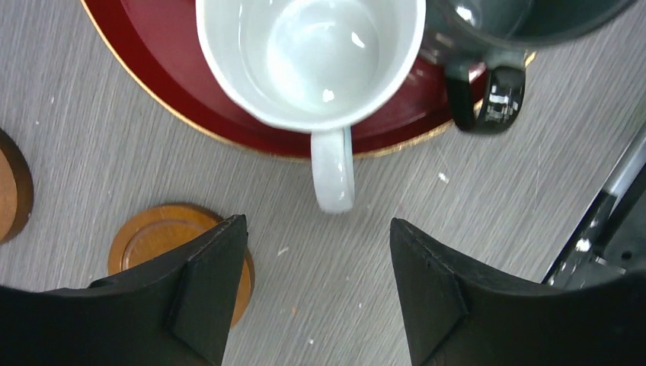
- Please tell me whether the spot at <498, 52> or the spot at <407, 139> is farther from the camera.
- the spot at <407, 139>
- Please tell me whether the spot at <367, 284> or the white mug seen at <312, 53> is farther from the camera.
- the spot at <367, 284>
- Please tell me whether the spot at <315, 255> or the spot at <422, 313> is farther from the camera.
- the spot at <315, 255>
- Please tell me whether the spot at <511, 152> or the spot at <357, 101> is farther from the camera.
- the spot at <511, 152>
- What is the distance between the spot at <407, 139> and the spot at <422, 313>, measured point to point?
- 4.6 inches
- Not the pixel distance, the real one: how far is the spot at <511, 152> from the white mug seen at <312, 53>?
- 5.9 inches
